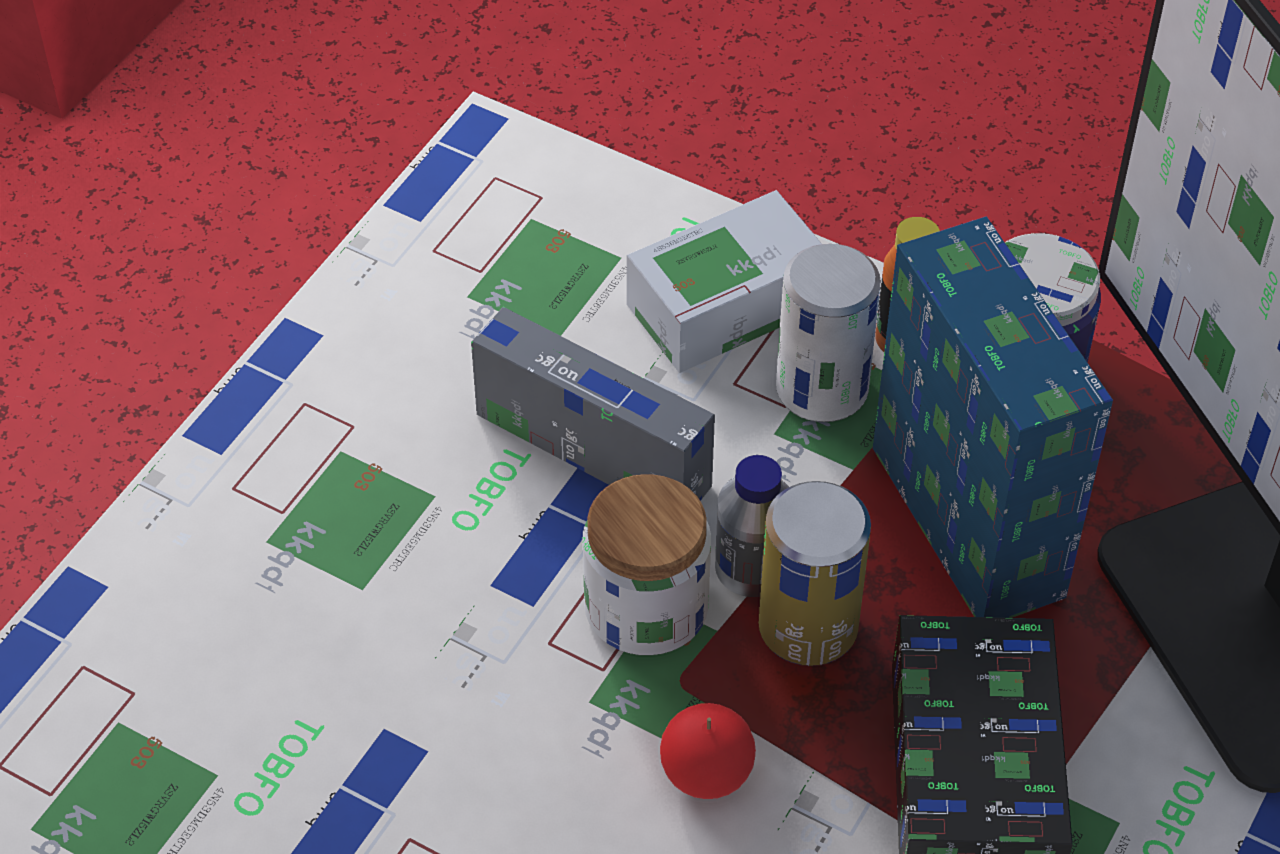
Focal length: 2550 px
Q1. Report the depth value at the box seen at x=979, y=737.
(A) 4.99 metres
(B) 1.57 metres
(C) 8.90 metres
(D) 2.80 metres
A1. B

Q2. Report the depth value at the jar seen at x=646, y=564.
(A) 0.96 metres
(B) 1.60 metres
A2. B

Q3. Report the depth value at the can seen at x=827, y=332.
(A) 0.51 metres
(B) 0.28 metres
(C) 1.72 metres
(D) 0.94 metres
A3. C

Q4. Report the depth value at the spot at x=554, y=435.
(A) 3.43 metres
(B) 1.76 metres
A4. B

